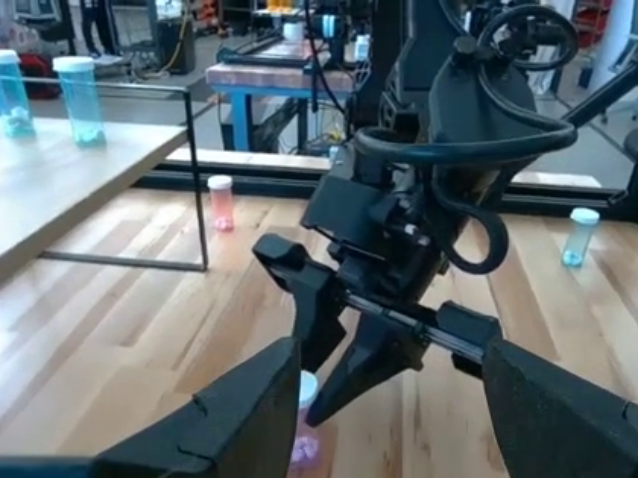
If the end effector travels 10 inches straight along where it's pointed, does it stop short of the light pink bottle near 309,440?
No
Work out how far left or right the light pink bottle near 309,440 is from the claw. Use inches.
1.6 to the left
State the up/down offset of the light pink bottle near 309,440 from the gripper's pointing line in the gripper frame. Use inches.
5.9 down
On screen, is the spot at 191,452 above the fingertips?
No
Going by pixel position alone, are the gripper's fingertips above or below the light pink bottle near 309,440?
Above
